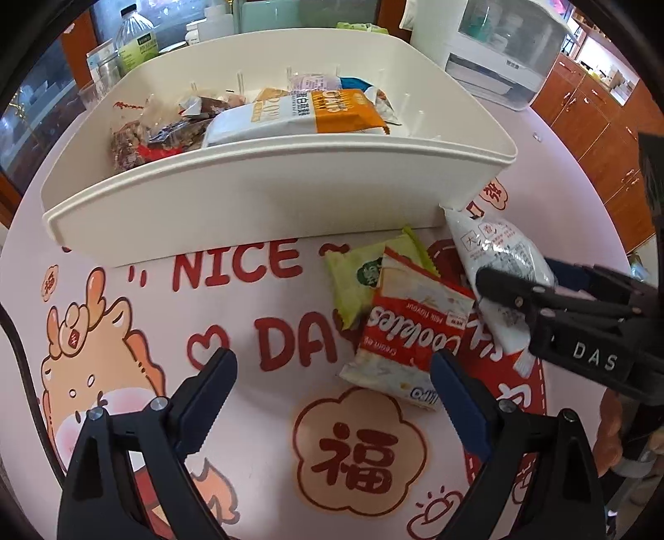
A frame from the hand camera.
A string stretched from the green pack at 357,278 to the white bag at 498,258 would measure 0.089 m.
A string stretched from the pink printed tablecloth at 249,332 to the white bin at 257,200 would measure 0.077 m.
A string stretched from the spot at pixel 286,355 to the spot at pixel 257,182 would measure 0.095 m.
A string stretched from the spot at pixel 538,271 to the spot at pixel 336,230 would measure 0.137 m.
A string stretched from the spot at pixel 317,434 to the spot at pixel 133,394 would measure 0.125 m.
Between the white bag at 498,258 and the spot at pixel 257,182, the object deeper in the scene is the white bag at 498,258.
